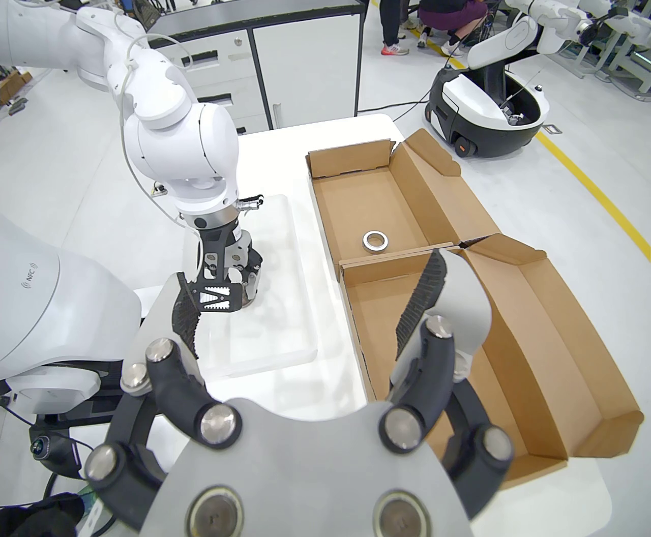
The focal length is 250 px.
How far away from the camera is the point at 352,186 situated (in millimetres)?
600

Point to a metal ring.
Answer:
(375, 240)

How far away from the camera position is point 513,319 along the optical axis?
1.185 ft

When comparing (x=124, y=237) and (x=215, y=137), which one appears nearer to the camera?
(x=215, y=137)

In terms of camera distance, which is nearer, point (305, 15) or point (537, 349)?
point (537, 349)

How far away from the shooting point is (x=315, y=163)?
595 millimetres

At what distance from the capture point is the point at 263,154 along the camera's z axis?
69.3 centimetres

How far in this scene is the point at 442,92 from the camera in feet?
5.006

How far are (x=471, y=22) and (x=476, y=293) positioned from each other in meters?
3.488

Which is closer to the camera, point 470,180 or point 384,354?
point 384,354

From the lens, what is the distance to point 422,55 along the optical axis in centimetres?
246.9

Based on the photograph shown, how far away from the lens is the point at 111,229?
1489mm

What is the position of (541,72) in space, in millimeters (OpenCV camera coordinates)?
(2333, -1895, 2215)

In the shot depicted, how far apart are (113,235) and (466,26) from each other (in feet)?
11.725

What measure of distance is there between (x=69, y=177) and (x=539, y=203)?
3.245 meters

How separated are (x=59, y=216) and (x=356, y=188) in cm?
205.5

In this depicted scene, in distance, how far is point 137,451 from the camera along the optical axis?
0.213 ft

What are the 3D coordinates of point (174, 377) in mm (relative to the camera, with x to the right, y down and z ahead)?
(-40, 35, 71)
